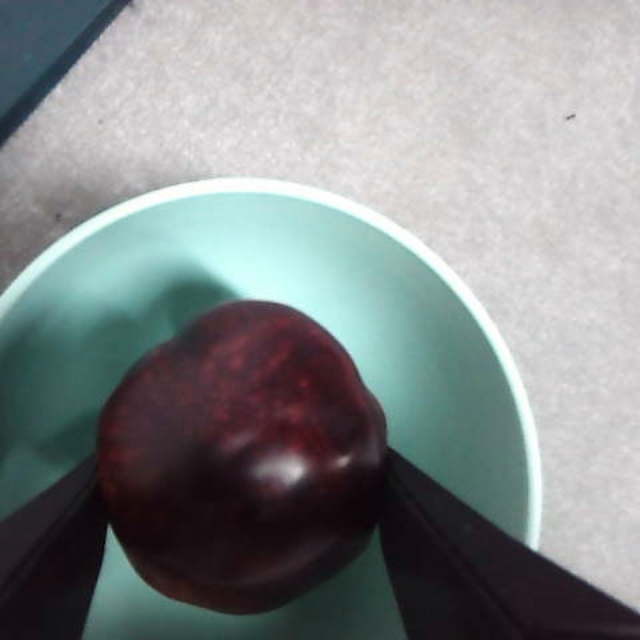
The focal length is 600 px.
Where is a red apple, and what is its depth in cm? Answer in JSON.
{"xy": [242, 434], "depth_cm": 8.9}
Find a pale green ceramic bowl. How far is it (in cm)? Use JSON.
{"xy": [118, 286], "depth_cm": 15.2}
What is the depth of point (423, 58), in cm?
21.4
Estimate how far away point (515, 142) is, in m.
0.21
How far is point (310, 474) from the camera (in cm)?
8.9
